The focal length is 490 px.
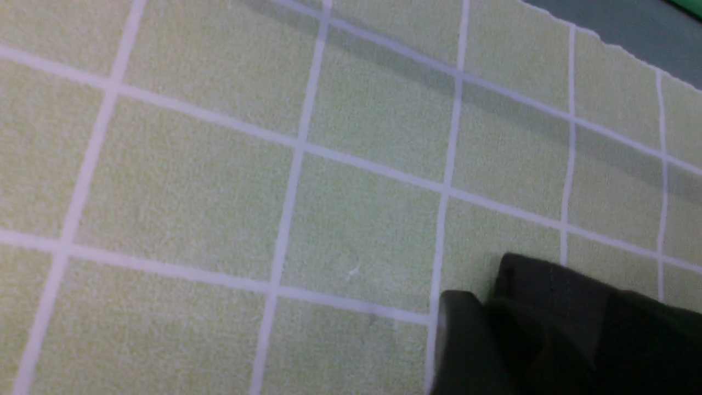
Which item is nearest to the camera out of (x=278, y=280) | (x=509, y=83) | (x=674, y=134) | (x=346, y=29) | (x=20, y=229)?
(x=20, y=229)

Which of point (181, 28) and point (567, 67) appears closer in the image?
point (181, 28)

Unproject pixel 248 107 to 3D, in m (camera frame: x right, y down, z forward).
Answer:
(-0.028, -0.026, 0.131)

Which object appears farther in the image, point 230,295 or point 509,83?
point 509,83

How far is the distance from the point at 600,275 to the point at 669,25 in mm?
124

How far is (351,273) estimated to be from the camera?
13.4 cm

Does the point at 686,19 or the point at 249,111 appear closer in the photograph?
the point at 249,111

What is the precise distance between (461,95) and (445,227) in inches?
1.77

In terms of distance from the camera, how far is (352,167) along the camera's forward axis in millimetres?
140

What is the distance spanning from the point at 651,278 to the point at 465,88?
0.098 metres

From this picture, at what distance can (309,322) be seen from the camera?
126 mm

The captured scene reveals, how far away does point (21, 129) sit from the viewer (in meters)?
0.109

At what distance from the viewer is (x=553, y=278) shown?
0.152m

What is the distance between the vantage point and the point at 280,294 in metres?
0.125

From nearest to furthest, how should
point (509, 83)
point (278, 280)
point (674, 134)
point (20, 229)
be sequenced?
point (20, 229)
point (278, 280)
point (509, 83)
point (674, 134)

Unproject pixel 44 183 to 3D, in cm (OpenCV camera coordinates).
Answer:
(-6.7, -0.4, 10.9)

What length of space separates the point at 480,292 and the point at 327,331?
50 millimetres

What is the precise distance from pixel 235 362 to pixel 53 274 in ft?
0.144

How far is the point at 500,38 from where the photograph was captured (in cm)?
17.3

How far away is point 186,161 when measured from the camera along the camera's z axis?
0.122 m

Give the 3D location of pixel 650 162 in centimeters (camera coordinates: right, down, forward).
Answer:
(11.5, -1.6, 19.2)

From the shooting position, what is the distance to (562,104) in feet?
0.586

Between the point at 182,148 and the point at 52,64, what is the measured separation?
0.034 metres
